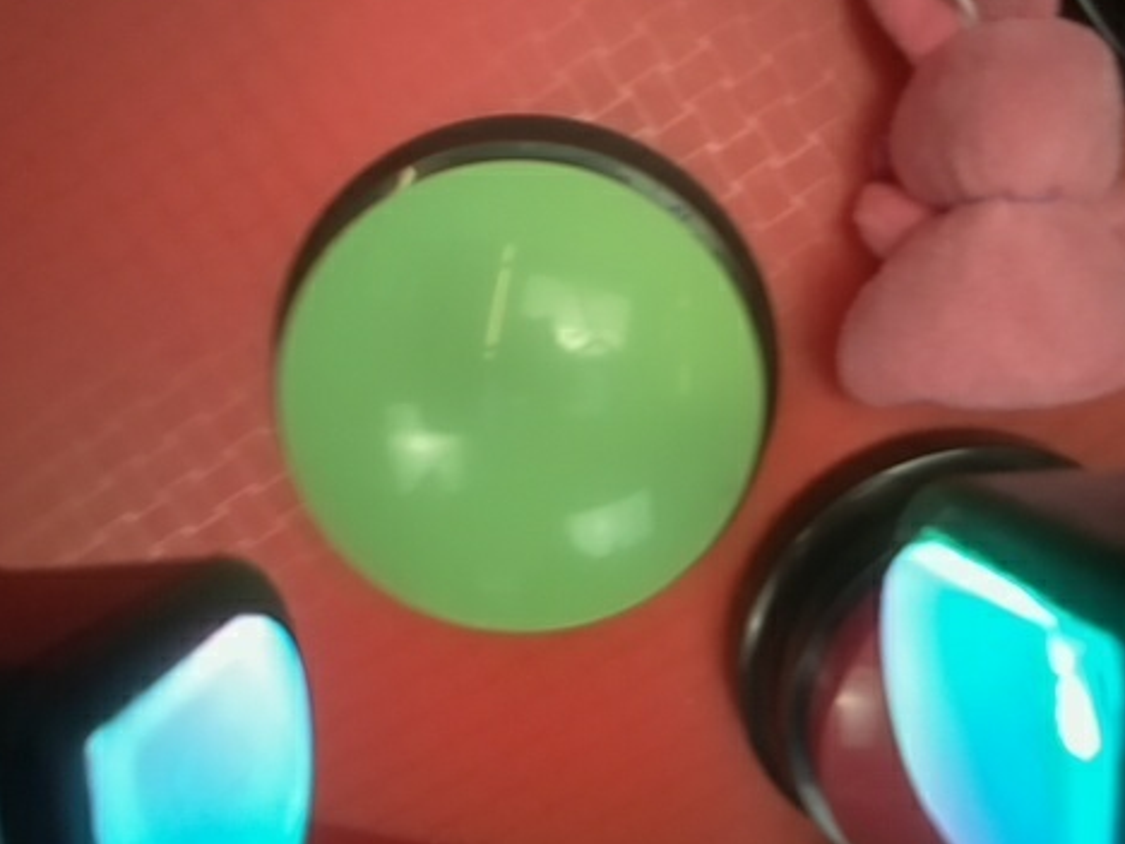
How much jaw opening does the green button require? 2.7 inches.
